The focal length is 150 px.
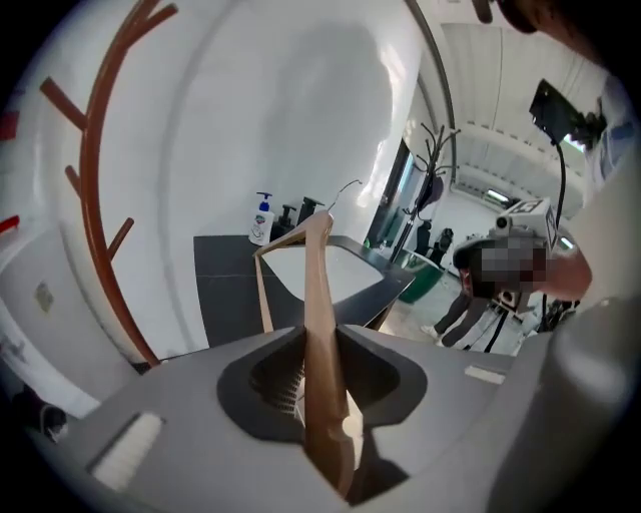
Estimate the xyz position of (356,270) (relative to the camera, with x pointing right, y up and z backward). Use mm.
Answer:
(143, -62, -595)

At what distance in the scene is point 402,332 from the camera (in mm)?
1375

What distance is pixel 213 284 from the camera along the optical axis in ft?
0.892

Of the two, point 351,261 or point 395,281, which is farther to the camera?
point 351,261

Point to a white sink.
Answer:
[353,277]

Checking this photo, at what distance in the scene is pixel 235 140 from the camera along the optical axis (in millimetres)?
349

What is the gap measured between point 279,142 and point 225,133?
0.180 meters

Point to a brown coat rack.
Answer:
[87,201]

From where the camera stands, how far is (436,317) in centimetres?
178.3

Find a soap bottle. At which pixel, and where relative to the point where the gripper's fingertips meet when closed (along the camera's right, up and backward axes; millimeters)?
[261, 220], offset (-190, 159, -339)

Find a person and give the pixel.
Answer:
(472, 310)

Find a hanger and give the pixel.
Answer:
(317, 271)

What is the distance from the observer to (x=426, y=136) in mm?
1535

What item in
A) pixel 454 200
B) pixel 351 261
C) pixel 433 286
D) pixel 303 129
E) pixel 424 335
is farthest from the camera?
pixel 454 200

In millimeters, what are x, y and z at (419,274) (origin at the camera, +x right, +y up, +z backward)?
(1207, -237, -1652)

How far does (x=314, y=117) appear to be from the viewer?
458 mm

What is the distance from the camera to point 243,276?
1.080ft

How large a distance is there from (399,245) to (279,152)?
1.016 m

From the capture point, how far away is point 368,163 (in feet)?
2.581

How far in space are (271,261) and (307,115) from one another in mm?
537

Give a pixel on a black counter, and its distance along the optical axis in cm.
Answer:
(226, 291), 26.9 cm

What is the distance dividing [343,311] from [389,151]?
1080 mm

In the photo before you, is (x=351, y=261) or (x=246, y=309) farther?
(x=351, y=261)
